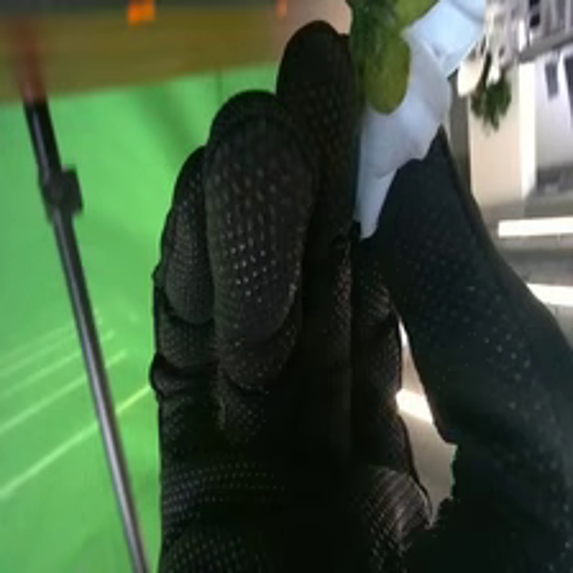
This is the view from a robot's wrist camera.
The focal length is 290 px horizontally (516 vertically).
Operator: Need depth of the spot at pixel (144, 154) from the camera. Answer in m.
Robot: about 1.038 m
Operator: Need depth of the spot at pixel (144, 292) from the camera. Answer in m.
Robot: about 1.045 m
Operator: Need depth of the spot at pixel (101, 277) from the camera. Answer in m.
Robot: about 0.961 m
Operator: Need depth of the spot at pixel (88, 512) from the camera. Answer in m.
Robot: about 0.980 m
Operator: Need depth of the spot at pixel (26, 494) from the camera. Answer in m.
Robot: about 0.890 m
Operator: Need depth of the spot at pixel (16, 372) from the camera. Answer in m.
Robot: about 0.867 m
